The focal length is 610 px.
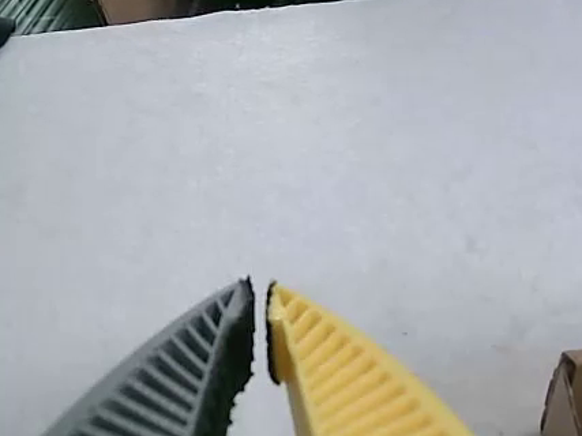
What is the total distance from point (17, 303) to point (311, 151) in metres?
0.165

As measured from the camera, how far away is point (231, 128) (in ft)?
1.174

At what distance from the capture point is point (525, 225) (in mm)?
267

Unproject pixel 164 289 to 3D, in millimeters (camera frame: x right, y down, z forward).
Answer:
(-59, 33, 287)

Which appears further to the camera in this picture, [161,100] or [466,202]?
[161,100]

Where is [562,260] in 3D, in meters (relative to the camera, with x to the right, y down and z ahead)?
(0.111, 0.017, 0.251)

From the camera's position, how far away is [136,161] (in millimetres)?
356

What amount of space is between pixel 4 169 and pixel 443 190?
26.3 cm

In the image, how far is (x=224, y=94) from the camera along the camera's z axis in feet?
1.254

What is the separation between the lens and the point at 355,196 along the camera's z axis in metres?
0.300

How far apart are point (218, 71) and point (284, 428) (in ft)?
0.813

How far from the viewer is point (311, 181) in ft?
1.031

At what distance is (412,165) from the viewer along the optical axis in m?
0.306

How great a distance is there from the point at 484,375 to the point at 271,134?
17.9 cm

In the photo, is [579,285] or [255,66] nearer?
[579,285]

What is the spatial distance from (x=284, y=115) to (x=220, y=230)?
89 mm

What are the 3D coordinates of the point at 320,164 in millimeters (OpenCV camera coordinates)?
(16, -28, 321)

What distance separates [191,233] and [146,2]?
1.040 m

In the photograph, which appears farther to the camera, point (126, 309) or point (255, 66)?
point (255, 66)

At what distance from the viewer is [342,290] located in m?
0.265

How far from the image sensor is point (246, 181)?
0.325m
